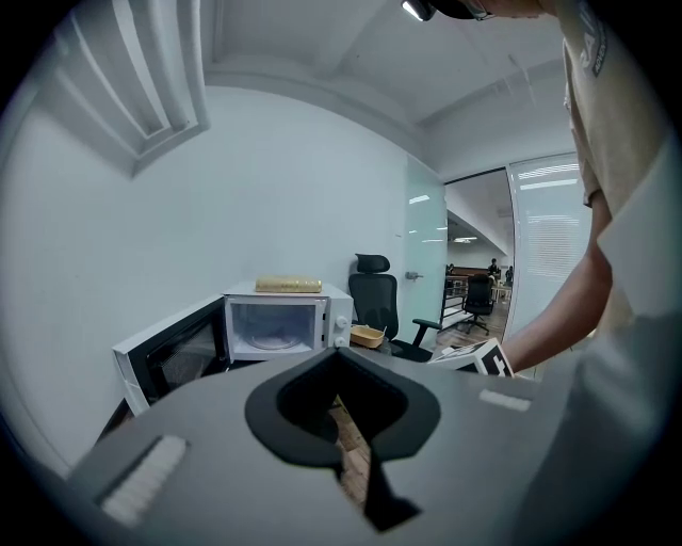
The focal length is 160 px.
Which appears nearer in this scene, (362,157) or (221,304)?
(221,304)

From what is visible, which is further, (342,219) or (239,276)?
(342,219)

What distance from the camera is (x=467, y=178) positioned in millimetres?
1754

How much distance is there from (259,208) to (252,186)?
0.567 feet

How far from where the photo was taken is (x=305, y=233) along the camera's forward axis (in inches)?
45.89

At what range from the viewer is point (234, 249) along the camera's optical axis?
37.19 inches

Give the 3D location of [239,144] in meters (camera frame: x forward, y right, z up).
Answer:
(0.873, -0.729, 0.923)

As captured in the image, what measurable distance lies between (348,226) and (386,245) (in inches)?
17.82

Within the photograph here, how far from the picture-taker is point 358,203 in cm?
136.5

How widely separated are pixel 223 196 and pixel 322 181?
2.444 ft

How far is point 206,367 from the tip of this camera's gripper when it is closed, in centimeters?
45.4

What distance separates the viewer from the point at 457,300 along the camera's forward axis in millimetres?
3036

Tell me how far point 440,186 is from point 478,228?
2534mm

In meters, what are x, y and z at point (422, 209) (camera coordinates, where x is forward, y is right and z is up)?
(1.765, 1.009, 0.756)

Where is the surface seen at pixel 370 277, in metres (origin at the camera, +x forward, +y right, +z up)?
(1.290, 0.248, -0.051)

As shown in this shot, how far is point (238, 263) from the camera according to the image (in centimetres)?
96.2

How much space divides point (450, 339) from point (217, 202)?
130.97 inches

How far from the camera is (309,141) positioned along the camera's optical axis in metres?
1.12

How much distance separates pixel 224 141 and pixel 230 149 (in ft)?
0.32

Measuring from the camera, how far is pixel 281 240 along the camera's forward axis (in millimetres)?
1088

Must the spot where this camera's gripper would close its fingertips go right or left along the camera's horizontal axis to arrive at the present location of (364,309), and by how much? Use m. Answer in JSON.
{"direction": "right", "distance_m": 0.181}

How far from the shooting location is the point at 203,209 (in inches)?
32.28

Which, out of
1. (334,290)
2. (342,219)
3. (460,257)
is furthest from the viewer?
(460,257)

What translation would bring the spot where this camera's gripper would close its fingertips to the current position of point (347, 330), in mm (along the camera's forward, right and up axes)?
(431, 21, -151)

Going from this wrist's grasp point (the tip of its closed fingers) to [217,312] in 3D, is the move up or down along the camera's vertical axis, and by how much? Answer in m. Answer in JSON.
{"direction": "down", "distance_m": 0.065}

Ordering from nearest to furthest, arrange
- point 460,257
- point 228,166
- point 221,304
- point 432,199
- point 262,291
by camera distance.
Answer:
1. point 221,304
2. point 262,291
3. point 228,166
4. point 432,199
5. point 460,257

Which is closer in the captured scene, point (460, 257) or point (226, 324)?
point (226, 324)
